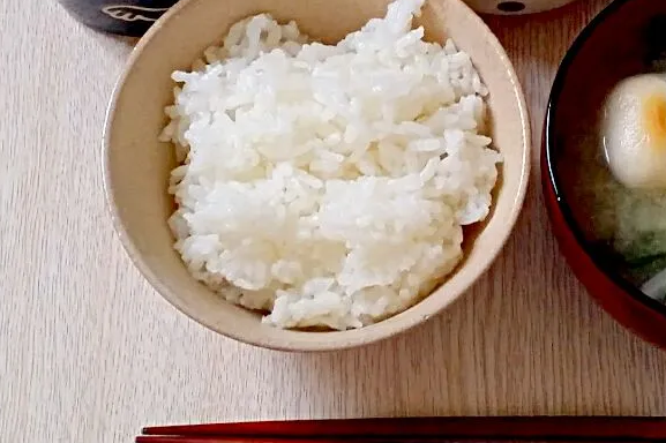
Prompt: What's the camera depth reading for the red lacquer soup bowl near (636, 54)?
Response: 51cm

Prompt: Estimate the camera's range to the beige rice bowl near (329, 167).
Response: 49cm

